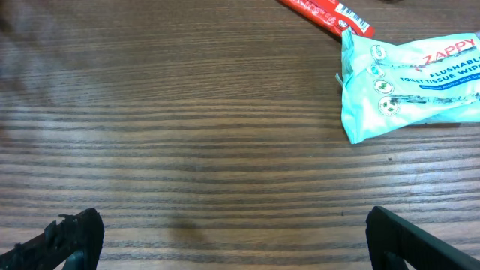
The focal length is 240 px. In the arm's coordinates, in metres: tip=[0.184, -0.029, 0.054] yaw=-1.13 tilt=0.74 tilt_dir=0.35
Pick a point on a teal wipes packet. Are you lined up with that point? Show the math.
Teal wipes packet: pixel (410, 82)
Where the gripper would land if lowered straight down: (229, 215)
Gap right in the picture ~ 0.126 m
Gap up in the picture ~ 0.092 m
Picture right, in the arm's axes = (cos(yaw), sin(yaw)) = (cos(-1.13), sin(-1.13)) = (0.427, -0.904)
Picture up, in the arm's axes = (-sin(yaw), cos(yaw)) = (0.904, 0.427)
Move = gap right * picture right + gap up * picture up = 0.126 * (0.427, -0.904) + 0.092 * (0.904, 0.427) = (0.137, -0.075) m
New position = tip + move = (0.184, -0.029) + (0.137, -0.075) = (0.321, -0.104) m
Distance to move = sqrt(0.137**2 + (-0.075)**2) = 0.156 m
Lined up (within 0.02 m)? 0.156 >= 0.02, so no
